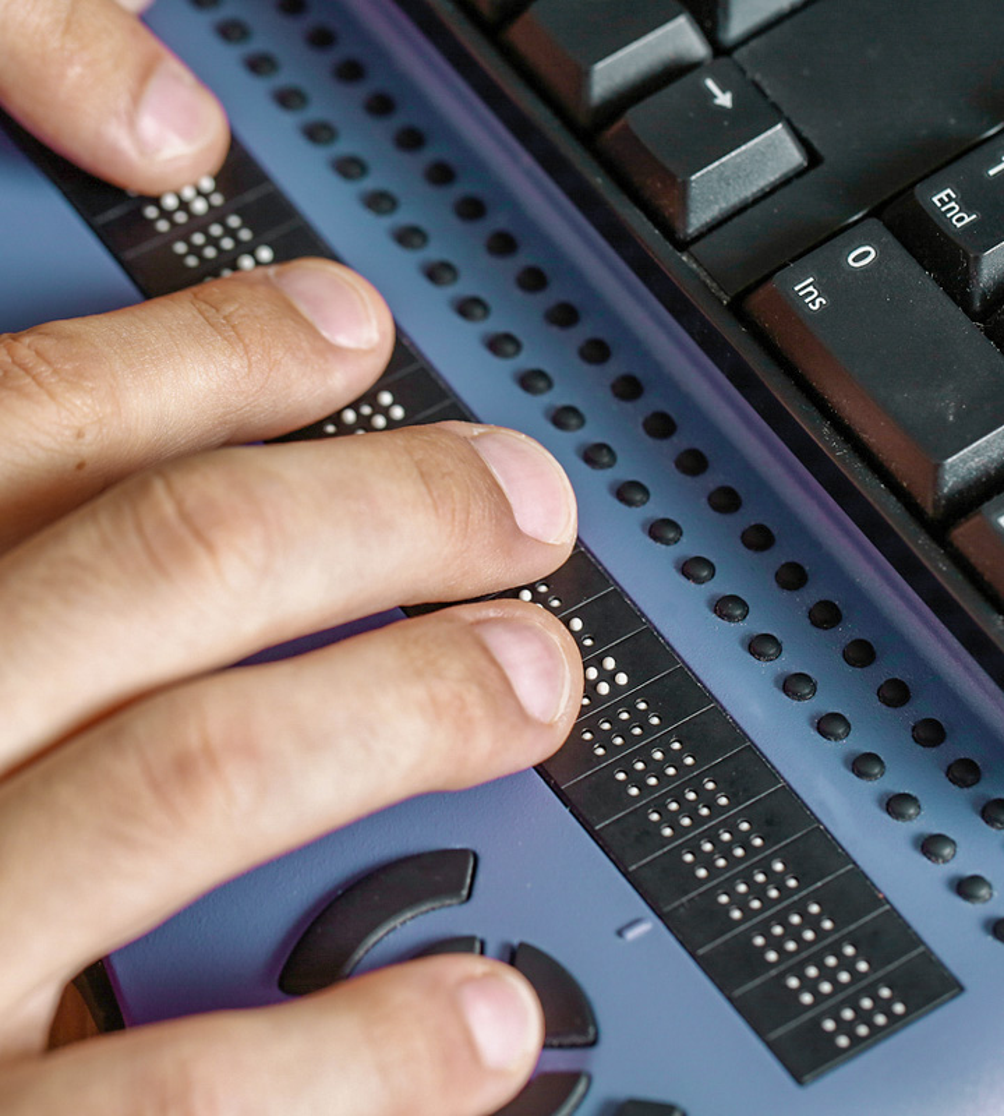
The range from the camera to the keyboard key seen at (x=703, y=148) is 22 centimetres.
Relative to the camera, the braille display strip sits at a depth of 22 centimetres.
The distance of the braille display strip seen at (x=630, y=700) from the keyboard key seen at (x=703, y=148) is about 6 centimetres.
